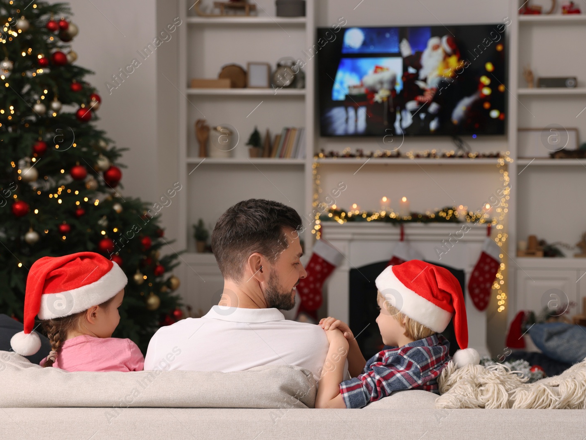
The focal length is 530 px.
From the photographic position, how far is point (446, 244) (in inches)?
151

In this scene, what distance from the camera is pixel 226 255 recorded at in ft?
4.35

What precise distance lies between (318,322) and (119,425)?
3.14 metres

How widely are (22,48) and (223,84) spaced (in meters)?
1.62

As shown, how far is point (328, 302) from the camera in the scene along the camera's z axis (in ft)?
12.9

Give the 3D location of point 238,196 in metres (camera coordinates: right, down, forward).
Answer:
(-0.45, -0.19, 4.39)

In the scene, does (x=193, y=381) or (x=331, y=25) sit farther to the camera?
(x=331, y=25)

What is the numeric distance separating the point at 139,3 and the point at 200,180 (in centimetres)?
138

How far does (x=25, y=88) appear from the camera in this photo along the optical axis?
9.81 ft

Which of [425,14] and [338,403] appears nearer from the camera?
[338,403]

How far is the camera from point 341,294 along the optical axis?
3.92 metres

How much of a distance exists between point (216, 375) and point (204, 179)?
3.46 metres

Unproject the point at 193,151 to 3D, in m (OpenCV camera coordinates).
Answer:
(-0.81, -0.56, 4.37)

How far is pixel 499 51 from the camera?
3922 millimetres

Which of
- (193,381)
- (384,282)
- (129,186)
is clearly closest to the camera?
(193,381)

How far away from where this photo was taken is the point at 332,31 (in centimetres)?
412

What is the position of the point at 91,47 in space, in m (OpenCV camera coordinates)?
(-1.38, -1.18, 3.70)

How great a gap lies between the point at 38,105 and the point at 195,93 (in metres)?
1.62

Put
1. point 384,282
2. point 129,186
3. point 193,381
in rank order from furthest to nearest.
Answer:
point 129,186 > point 384,282 > point 193,381

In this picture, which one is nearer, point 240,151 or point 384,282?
point 384,282

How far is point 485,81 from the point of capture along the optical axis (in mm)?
3937

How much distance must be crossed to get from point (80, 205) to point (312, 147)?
186cm

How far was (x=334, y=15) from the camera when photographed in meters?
4.23
